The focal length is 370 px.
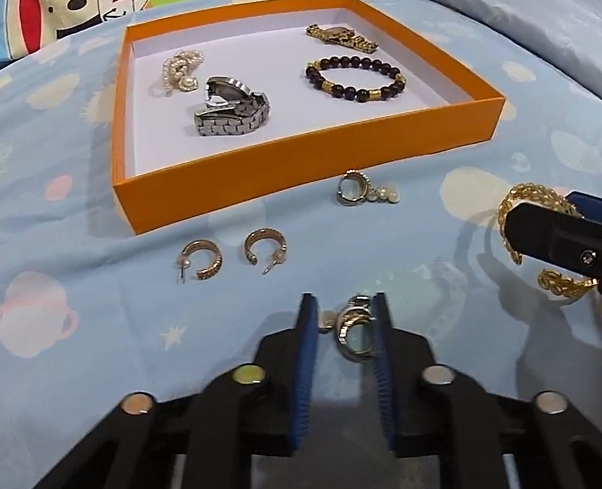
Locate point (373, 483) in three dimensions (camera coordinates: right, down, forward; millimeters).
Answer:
(21, 79, 102)

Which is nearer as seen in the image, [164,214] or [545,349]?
[545,349]

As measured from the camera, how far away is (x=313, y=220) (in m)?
0.165

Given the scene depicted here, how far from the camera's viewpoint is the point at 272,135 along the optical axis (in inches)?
7.97

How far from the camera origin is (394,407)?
7.3cm

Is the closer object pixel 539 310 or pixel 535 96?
pixel 539 310

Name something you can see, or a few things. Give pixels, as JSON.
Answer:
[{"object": "pale blue bedsheet", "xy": [10, 340]}]

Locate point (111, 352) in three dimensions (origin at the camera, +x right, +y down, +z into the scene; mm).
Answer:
(-74, 43, 127)

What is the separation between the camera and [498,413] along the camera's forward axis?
6.2 centimetres

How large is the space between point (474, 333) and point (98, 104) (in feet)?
0.882

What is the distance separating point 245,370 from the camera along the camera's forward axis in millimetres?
84

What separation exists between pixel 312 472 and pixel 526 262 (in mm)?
127

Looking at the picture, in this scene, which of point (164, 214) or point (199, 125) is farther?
point (199, 125)

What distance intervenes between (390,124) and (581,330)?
131 mm

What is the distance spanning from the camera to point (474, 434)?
0.058 metres

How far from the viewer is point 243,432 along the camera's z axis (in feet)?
0.220

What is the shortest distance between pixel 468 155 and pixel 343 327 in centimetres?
12.7

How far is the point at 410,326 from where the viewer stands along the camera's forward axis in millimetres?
134
